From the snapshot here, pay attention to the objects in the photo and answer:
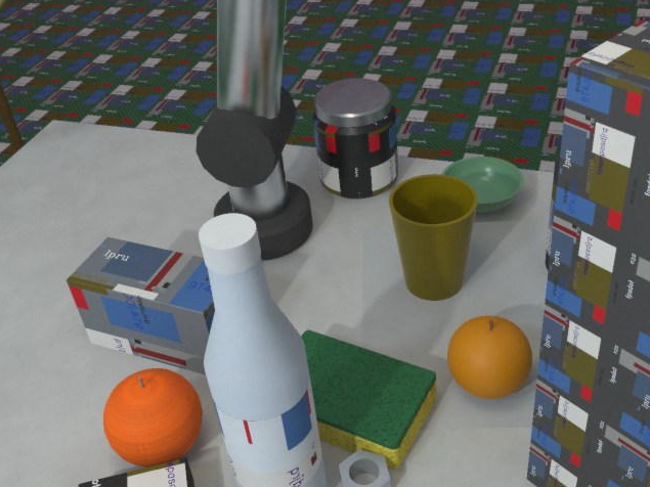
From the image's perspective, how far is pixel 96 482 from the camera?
1.778 feet

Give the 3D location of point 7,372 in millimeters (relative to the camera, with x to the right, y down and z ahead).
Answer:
(-266, 109, 667)

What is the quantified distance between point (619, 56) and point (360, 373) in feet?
1.049

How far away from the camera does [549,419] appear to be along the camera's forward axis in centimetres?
48.9

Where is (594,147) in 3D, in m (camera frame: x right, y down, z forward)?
(0.122, -0.043, 0.360)

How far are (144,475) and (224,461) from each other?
0.061 m

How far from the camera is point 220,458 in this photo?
580 mm

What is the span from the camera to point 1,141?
244.7cm

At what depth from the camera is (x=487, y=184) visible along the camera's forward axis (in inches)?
31.55

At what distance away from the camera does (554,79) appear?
95.28 inches

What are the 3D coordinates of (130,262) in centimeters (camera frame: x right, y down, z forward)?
(-15.9, 1.5, 64.7)

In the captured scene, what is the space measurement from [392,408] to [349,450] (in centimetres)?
4.4

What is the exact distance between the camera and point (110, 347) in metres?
0.676

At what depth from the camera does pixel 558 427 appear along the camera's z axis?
0.485 metres

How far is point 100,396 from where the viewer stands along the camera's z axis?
63.7 cm

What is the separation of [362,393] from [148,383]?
152 mm

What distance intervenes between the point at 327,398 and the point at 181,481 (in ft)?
0.380

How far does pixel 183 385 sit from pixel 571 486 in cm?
26.9
